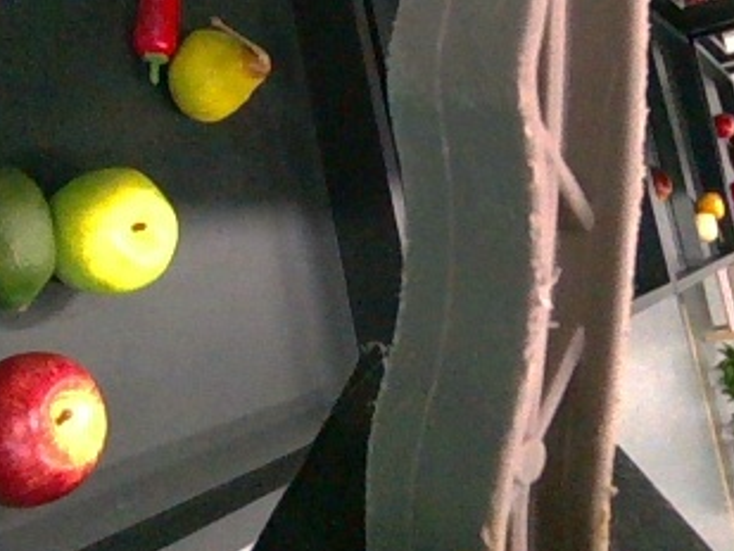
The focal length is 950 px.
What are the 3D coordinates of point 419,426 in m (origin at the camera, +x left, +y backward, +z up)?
(-0.004, -0.066, -0.010)

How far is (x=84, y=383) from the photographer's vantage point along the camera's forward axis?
0.522 meters

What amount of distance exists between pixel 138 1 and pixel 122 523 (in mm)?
377

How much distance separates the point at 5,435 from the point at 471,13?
0.471 meters

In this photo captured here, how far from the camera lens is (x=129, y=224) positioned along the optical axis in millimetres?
569

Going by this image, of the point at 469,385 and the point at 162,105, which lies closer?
the point at 469,385

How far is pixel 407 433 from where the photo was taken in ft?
0.217

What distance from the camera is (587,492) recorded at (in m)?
0.069

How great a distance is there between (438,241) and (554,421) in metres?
0.016

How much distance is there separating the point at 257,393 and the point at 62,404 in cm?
26.7

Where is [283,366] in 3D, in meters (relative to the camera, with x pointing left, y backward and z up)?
(0.069, -0.796, -0.074)

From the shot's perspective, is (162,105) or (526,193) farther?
(162,105)

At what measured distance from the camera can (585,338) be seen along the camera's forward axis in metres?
0.068

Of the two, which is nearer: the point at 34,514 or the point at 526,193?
the point at 526,193

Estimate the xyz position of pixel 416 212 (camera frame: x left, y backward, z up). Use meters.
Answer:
(-0.004, -0.067, 0.005)

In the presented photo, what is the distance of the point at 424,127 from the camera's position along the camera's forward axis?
66 millimetres

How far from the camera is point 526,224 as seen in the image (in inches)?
2.49

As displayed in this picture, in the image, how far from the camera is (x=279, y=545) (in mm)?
71

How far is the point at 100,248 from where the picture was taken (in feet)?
1.829

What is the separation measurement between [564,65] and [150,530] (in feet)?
1.920

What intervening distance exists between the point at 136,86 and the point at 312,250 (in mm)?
245
